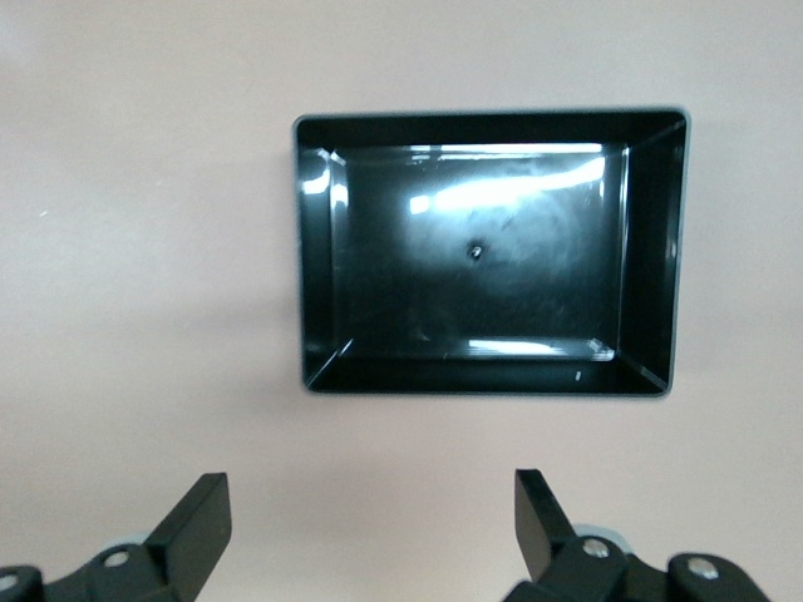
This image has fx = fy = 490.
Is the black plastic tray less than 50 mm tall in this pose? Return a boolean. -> False
